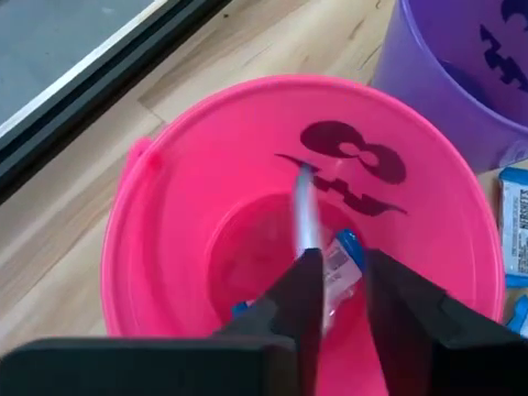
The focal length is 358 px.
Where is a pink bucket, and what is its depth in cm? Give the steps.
Pixel: (177, 165)
Opposite edges: (112, 213), (481, 193)
Size in the image = sqrt((481 - 112)^2 + (213 - 193)^2) = 370 px
Actual size: about 14.0 cm
Depth = focal length * actual size / size in the image = 358 * 14.0 / 370 = 13.5 cm
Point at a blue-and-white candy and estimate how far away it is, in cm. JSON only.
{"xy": [346, 250], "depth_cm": 23.1}
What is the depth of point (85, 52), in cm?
113.8
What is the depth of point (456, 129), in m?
0.181
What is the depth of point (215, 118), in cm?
14.3
